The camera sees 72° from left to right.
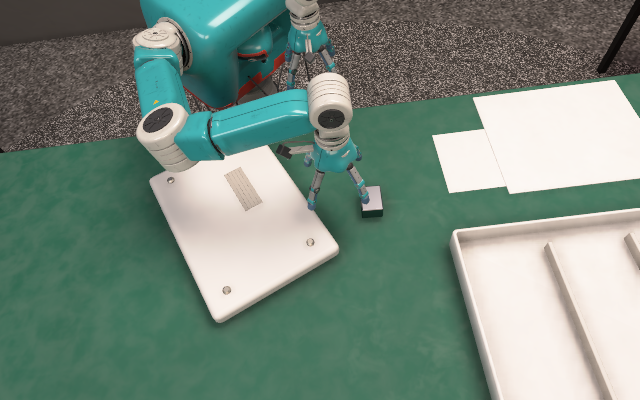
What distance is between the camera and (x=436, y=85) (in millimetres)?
2125

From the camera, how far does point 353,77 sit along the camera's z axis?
7.225 feet

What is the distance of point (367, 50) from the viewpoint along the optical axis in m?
2.300

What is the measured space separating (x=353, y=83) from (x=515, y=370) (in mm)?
1686

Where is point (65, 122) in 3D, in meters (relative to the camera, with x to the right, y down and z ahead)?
(-1.263, -0.385, 2.204)

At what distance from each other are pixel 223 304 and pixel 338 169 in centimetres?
32.2

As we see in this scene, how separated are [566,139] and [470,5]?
1739mm

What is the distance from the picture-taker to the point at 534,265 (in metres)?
0.828

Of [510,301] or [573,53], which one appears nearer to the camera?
[510,301]

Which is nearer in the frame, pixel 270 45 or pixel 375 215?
pixel 375 215

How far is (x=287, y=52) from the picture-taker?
1022mm

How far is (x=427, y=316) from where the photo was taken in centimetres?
80.1

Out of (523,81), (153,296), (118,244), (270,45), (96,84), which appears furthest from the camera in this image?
(96,84)

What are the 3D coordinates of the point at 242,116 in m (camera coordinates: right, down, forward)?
(-0.122, -0.132, 0.701)

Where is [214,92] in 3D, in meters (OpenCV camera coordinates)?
(-0.268, -0.273, 1.127)

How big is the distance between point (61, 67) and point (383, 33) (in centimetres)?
176.5

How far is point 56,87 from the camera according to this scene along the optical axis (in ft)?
7.714

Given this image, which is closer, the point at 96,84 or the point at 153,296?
the point at 153,296

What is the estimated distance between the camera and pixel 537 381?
2.371 feet

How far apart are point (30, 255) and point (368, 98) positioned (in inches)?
61.74

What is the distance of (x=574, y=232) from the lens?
85.6 centimetres

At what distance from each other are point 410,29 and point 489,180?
5.465ft

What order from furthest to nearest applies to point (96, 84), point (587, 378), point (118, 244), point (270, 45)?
point (96, 84) → point (270, 45) → point (118, 244) → point (587, 378)
